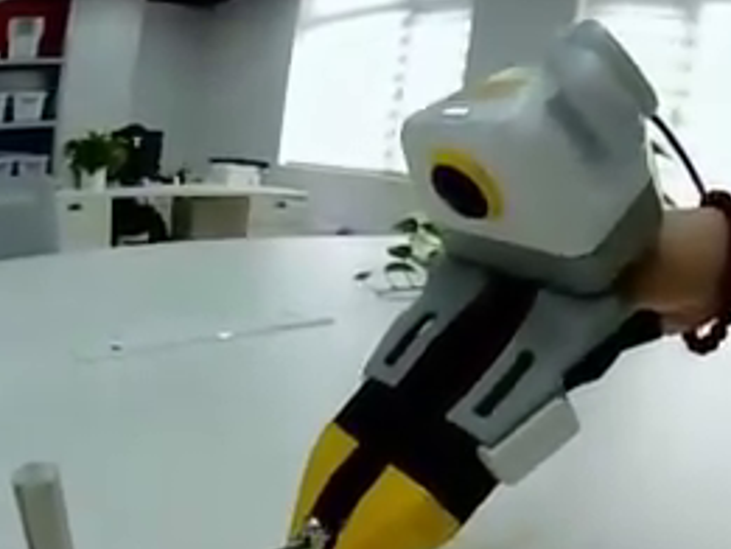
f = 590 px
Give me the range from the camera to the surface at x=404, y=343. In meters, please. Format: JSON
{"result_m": 0.22}
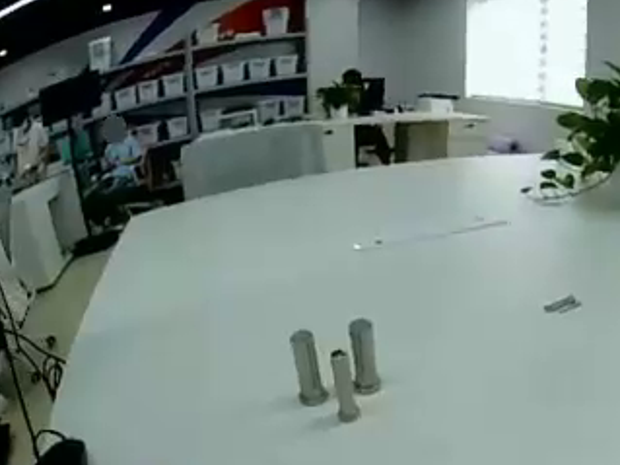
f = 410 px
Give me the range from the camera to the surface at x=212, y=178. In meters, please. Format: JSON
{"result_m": 1.20}
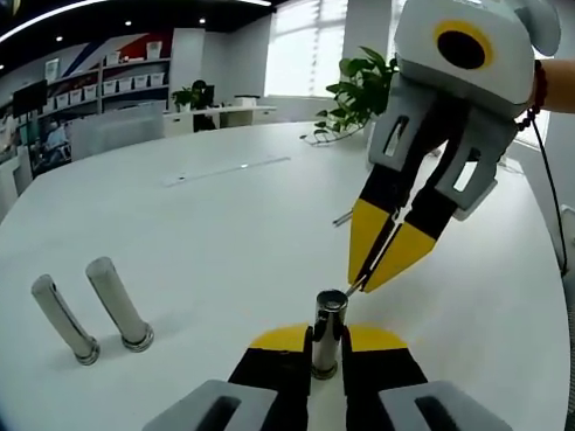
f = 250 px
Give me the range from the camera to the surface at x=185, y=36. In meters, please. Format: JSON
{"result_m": 3.87}
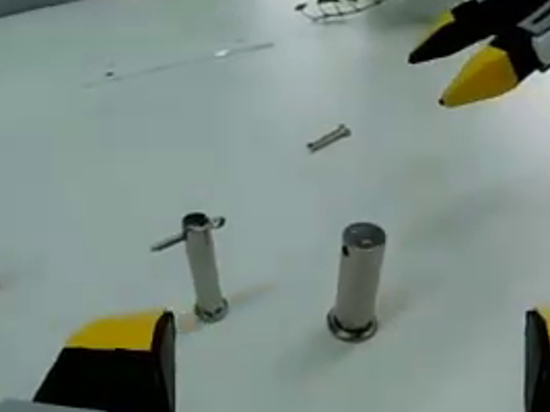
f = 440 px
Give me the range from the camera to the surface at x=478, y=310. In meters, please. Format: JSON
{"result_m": 0.23}
